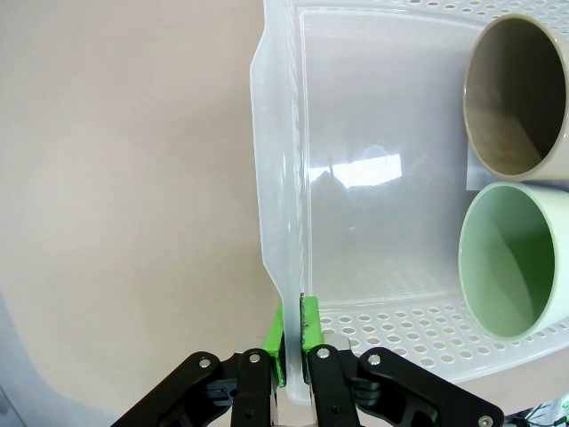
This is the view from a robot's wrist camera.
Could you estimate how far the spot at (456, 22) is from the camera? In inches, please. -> It's about 6.9 inches away.
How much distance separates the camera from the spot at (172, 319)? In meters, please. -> About 0.244 meters.
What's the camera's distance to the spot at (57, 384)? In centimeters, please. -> 27.5 centimeters from the camera.
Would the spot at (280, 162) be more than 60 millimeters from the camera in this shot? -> Yes.
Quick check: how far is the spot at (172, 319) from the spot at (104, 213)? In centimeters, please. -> My estimate is 10.1 centimeters.
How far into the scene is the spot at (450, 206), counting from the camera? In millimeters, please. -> Roughly 208 millimeters from the viewpoint.
